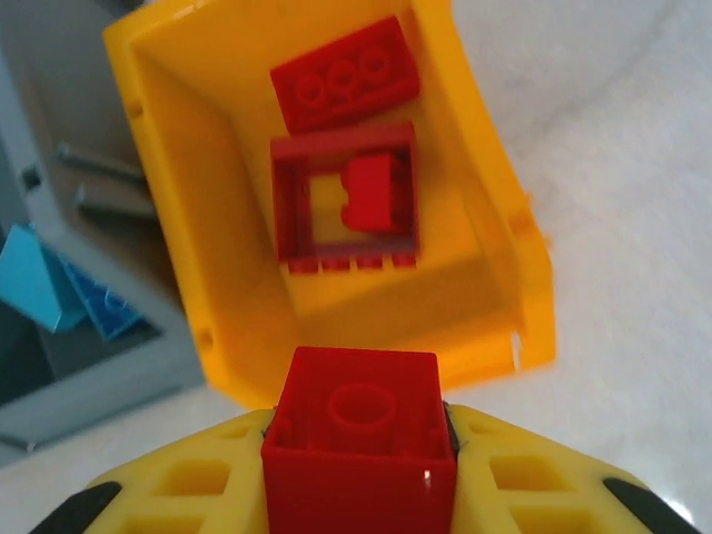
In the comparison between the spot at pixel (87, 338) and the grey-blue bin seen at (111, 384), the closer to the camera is the grey-blue bin seen at (111, 384).
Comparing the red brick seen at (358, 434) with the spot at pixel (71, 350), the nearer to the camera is the red brick seen at (358, 434).
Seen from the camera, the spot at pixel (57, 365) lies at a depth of 25.7cm.
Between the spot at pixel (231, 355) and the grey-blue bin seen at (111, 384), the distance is 6.7cm.
